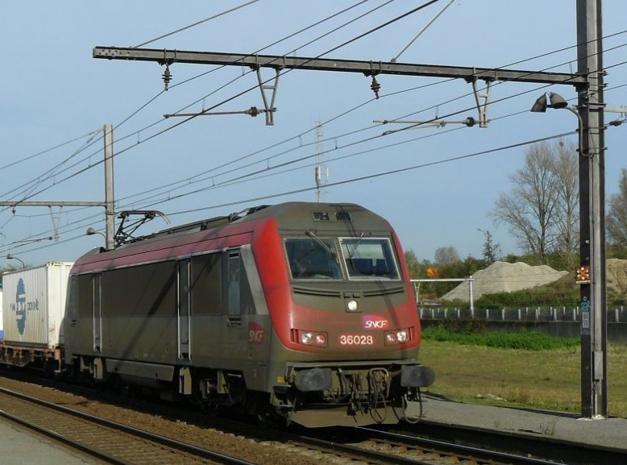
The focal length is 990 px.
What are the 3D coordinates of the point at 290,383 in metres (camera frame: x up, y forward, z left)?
(-2.13, 13.90, 0.32)

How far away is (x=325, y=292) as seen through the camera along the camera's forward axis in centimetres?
1446

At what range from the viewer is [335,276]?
14.8 metres

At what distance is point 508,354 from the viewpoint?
1837 inches

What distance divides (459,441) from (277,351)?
3.35 meters

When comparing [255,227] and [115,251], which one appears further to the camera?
[115,251]

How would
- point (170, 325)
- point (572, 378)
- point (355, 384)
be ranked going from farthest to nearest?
point (572, 378), point (170, 325), point (355, 384)

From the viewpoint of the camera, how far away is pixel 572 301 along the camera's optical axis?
220ft

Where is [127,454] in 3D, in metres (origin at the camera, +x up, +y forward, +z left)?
(-3.19, 14.05, 2.67)

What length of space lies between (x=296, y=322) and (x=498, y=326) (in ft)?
147

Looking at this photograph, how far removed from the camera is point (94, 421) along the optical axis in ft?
58.5

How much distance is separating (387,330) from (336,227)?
5.87ft

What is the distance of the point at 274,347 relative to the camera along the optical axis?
550 inches

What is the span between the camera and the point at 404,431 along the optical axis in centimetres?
1636

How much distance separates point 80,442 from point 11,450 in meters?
1.15

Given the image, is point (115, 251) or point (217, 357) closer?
point (217, 357)

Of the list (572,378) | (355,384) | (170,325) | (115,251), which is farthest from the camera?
(572,378)

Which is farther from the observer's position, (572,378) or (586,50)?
(572,378)

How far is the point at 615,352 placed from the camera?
44.8 m

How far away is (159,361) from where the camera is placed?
18354 millimetres

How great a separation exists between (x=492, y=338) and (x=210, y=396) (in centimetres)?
3764

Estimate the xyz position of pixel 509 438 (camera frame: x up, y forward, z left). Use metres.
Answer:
(-2.88, 13.91, -2.75)

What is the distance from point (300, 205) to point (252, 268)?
1.28 meters
